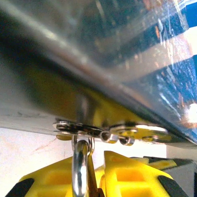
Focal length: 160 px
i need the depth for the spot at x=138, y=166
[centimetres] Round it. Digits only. 7
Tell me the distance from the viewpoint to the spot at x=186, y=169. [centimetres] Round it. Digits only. 12
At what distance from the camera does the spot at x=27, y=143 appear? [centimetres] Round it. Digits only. 12
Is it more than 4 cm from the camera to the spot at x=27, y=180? yes
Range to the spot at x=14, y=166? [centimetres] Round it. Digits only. 11
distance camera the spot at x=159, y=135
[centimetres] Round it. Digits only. 8
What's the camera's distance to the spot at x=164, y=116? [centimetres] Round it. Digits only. 7
